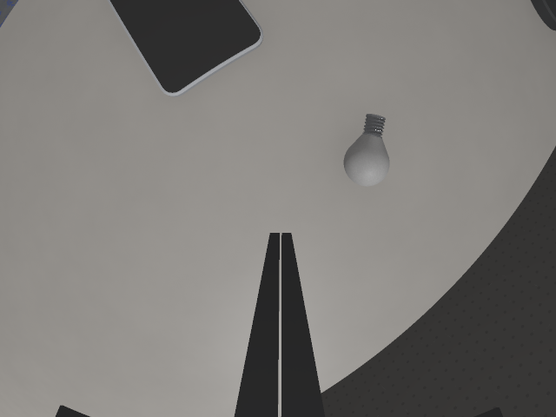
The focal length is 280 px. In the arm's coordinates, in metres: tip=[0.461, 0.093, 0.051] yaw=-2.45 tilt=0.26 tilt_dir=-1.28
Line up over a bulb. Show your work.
Bulb: pixel (368, 154)
Spot straight below the gripper: (272, 212)
Offset right in the picture: about 0.057 m
Offset up in the picture: about 0.044 m
Picture right, in the arm's axes = (cos(yaw), sin(yaw)) = (cos(-2.45), sin(-2.45)) = (-0.770, -0.638)
Picture up, in the arm's axes = (-sin(yaw), cos(yaw)) = (0.638, -0.770)
Move = offset right * picture right + offset up * picture up = 0.057 * (-0.770, -0.638) + 0.044 * (0.638, -0.770) = (-0.016, -0.070) m
New position = tip + move = (0.461, 0.093) + (-0.016, -0.070) = (0.445, 0.023) m
Length of the move = sqrt((-0.016)^2 + (-0.070)^2) = 0.072 m
Lined up before the move (within 0.02 m)? 0.072 >= 0.02, so no
